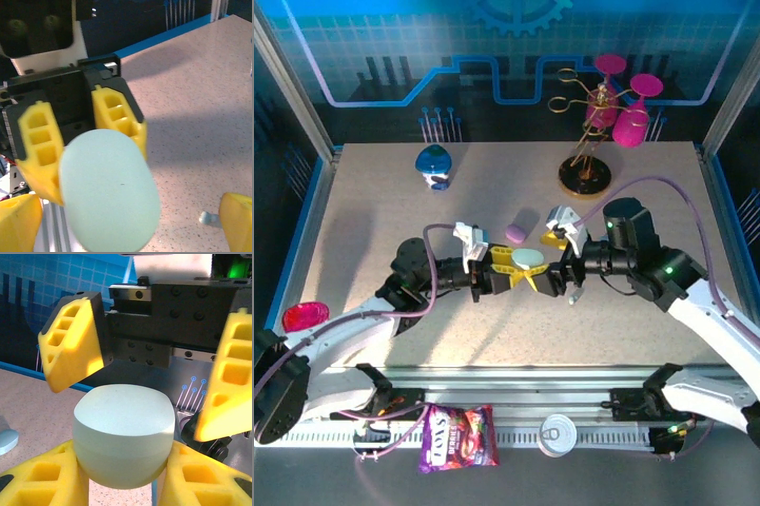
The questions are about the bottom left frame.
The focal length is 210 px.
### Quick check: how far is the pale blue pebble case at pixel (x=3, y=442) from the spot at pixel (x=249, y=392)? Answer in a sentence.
The 3D distance between the pale blue pebble case at pixel (x=3, y=442) and the spot at pixel (x=249, y=392) comes to 43.0 centimetres.

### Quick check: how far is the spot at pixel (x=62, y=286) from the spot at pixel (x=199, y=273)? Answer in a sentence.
The 3D distance between the spot at pixel (x=62, y=286) and the spot at pixel (x=199, y=273) comes to 60.2 centimetres.

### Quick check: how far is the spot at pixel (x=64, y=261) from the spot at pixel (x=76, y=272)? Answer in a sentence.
The 3D distance between the spot at pixel (x=64, y=261) and the spot at pixel (x=76, y=272) comes to 4.7 centimetres.

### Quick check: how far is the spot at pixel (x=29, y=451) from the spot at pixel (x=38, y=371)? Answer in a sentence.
The 3D distance between the spot at pixel (x=29, y=451) and the spot at pixel (x=38, y=371) comes to 40.7 centimetres.

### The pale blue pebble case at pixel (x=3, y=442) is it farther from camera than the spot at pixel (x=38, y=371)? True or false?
False.

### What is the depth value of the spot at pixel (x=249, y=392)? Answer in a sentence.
Along the camera's viewing axis, the spot at pixel (x=249, y=392) is 8.3 centimetres out.

